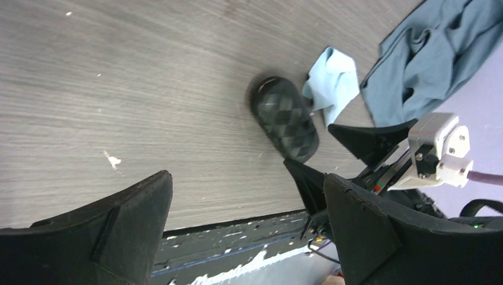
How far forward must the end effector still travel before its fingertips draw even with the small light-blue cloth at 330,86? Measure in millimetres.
228 mm.
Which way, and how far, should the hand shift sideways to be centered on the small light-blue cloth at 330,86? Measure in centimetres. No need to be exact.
Right 12 cm.
